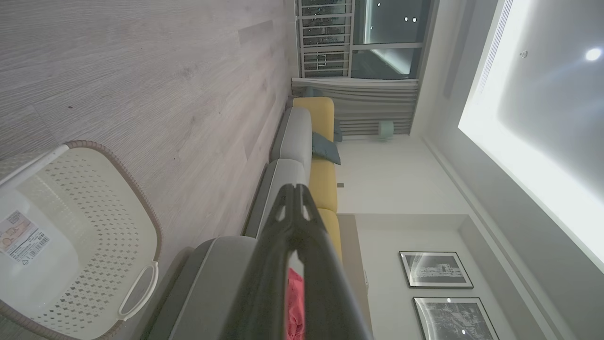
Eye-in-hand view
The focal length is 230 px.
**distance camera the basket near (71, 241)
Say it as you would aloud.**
forty-three centimetres

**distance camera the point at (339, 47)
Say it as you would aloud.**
four hundred ten centimetres

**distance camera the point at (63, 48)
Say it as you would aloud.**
forty-three centimetres

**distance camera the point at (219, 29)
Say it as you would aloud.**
one hundred fifteen centimetres

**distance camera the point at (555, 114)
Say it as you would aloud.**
two hundred thirty-four centimetres

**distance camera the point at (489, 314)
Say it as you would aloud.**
two hundred twenty-two centimetres

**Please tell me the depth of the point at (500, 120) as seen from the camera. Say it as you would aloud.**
three hundred five centimetres

